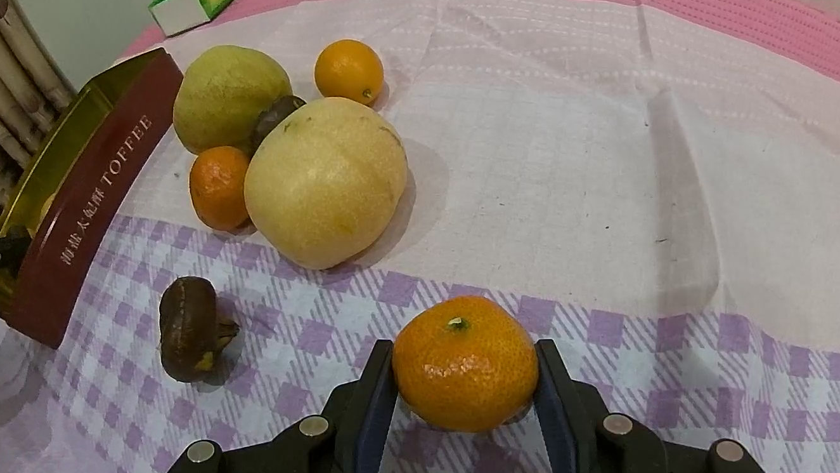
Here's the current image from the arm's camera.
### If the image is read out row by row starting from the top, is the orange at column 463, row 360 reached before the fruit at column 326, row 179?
no

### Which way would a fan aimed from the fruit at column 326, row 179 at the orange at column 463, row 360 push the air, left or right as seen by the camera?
right

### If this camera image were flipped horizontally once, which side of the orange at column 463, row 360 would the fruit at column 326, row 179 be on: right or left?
right

